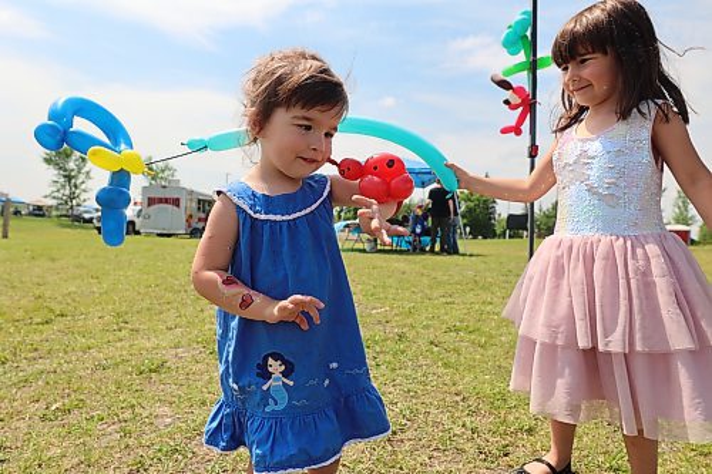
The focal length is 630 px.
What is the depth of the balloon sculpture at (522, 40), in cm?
348.8
